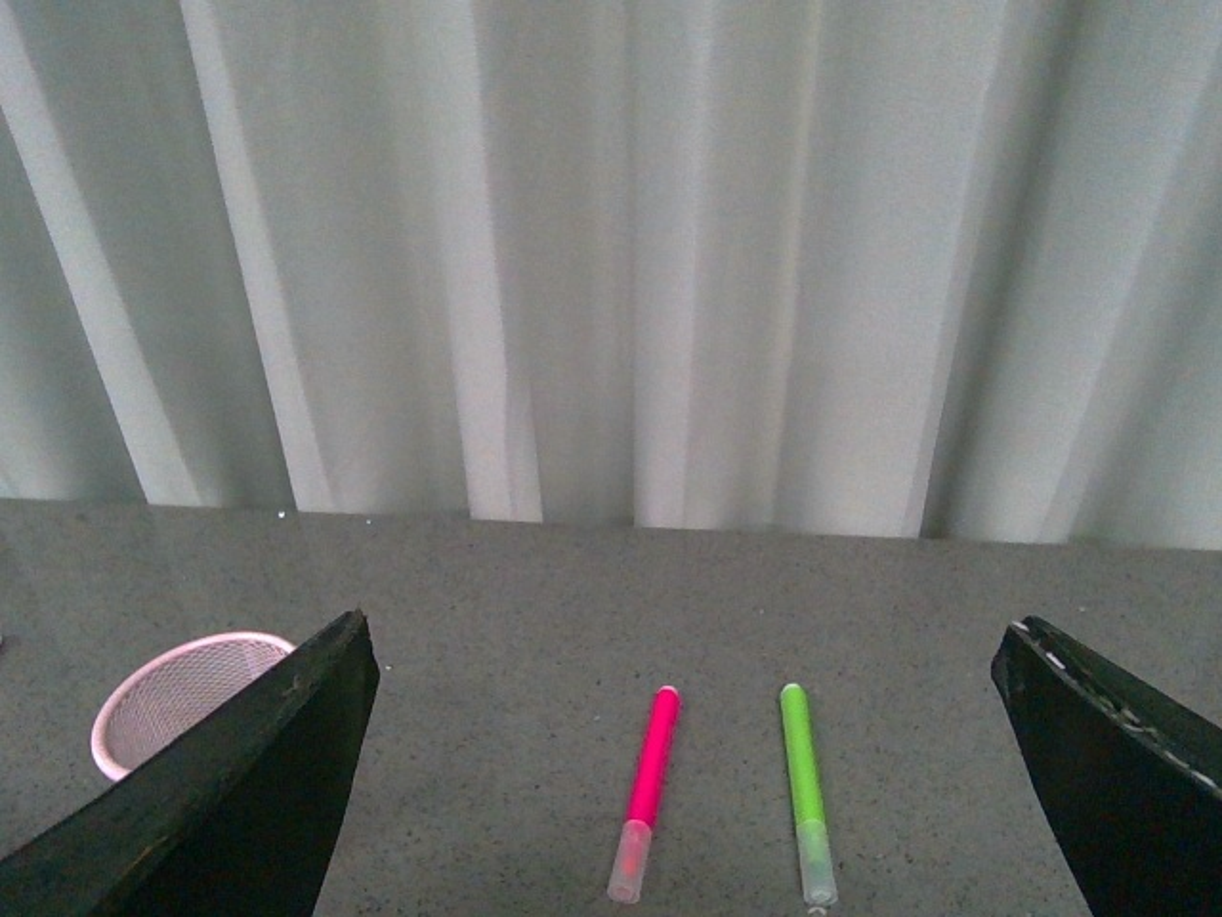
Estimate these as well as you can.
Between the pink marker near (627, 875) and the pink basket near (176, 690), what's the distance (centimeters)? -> 23.4 cm
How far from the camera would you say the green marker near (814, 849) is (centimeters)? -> 37.5 cm
